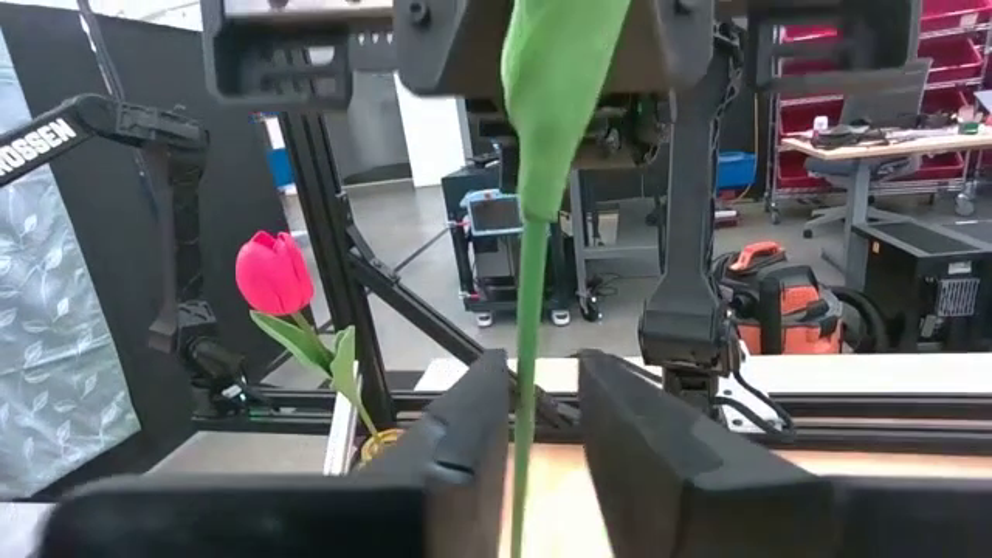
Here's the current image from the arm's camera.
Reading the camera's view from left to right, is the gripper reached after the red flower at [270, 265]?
yes
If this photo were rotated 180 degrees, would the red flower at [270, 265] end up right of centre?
yes
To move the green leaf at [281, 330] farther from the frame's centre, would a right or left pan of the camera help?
right
